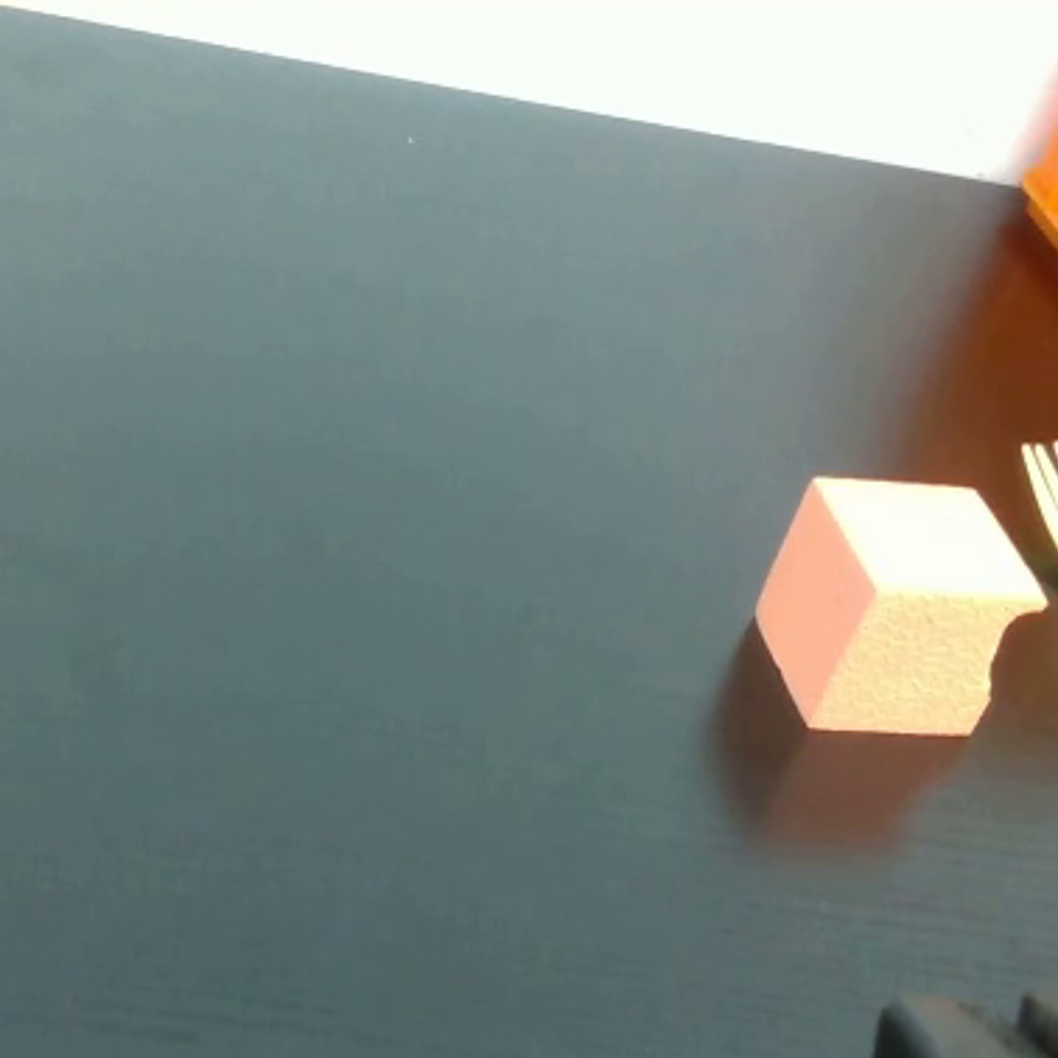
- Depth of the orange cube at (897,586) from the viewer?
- around 0.329 meters
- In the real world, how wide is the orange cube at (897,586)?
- around 0.054 meters
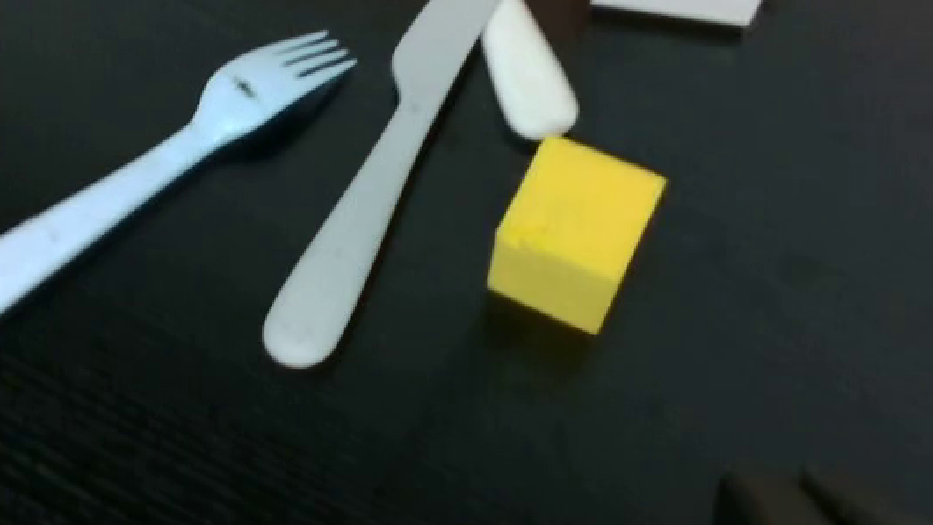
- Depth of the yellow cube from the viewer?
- around 0.280 meters
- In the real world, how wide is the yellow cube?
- around 0.033 meters
